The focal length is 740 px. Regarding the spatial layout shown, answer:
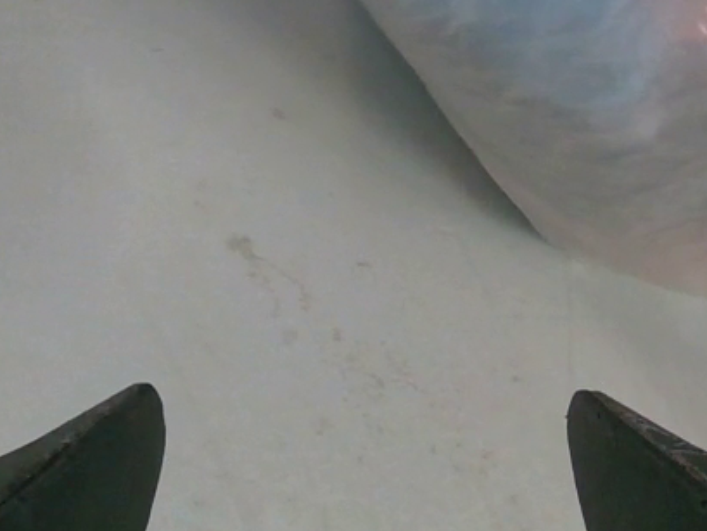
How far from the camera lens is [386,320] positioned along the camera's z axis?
0.32 metres

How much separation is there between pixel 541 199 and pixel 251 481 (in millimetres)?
174

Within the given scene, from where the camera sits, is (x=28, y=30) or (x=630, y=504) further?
(x=28, y=30)

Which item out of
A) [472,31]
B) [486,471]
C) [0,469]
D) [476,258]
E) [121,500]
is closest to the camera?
[0,469]

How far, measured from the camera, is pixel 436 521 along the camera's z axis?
292 mm

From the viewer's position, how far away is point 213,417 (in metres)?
0.27

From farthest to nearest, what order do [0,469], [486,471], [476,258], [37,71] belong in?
[476,258] → [486,471] → [37,71] → [0,469]

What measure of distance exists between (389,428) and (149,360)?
3.93 inches

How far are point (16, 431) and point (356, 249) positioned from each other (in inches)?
6.10

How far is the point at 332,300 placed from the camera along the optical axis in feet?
1.02

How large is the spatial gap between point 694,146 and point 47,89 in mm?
240

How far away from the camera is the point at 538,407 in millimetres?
343

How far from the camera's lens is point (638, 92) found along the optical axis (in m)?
0.25

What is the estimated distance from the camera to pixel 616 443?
0.387ft

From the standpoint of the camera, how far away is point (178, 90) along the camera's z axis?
31.5 cm

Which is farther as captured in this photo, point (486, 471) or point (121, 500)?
point (486, 471)

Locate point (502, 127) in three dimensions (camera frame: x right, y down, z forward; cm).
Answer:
(5.9, -5.4, 29.7)

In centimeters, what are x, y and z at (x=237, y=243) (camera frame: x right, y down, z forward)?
(-4.6, -0.8, 29.9)

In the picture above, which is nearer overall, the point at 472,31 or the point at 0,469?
the point at 0,469

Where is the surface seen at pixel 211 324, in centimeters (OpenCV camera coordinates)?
(-5.3, 2.2, 27.9)

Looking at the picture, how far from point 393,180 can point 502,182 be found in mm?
51

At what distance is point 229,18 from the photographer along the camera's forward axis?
0.34 metres

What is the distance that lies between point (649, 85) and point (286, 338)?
16.0 centimetres
